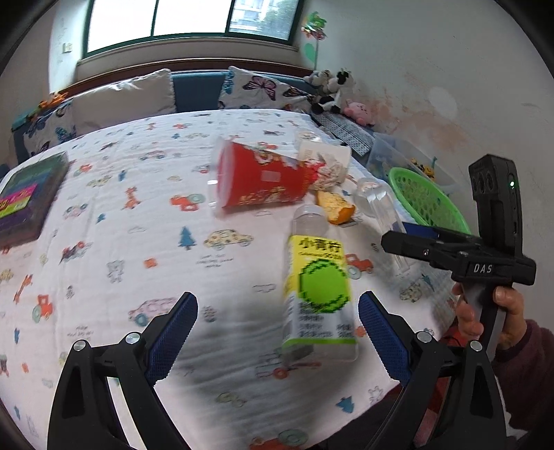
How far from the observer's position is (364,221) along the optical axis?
0.977ft

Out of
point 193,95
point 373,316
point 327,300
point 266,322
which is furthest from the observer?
point 193,95

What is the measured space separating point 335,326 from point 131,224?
0.799ft

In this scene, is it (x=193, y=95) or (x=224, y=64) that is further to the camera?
(x=224, y=64)

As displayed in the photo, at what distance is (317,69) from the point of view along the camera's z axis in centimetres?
135.9

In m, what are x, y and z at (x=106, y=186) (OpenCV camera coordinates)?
(-0.265, -0.076, 0.248)

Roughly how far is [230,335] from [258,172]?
16.1 centimetres

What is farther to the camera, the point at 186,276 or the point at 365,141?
the point at 365,141

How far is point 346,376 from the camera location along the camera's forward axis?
15.2 cm

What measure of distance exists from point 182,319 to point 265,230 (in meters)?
0.17

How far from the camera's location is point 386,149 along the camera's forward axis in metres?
0.83

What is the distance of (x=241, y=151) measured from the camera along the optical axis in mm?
211

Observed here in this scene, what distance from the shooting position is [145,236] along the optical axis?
0.684 feet

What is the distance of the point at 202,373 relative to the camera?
136 mm

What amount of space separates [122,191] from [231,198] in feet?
0.59

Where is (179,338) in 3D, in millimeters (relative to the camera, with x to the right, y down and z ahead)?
(-45, 47, 84)

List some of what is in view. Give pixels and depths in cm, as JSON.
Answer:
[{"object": "desk", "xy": [103, 263], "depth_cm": 17.3}]

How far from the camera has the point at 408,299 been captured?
21.8 cm
